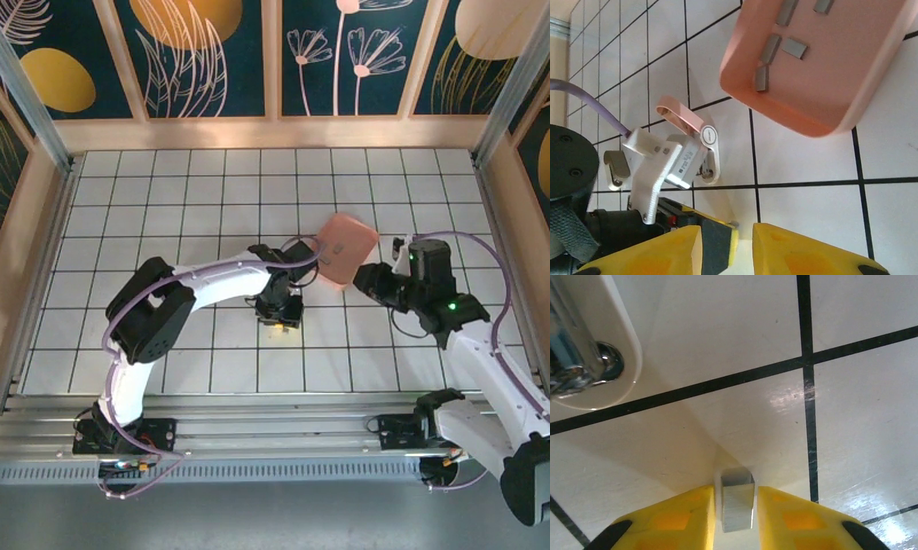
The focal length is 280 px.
Forward gap along the gripper's axis between gripper tips and the stapler at (710, 145) (metres)? Round it. -> 0.20 meters.
Does the stapler at (710, 145) appear on the left or right relative to the tool tip? -> That's left.
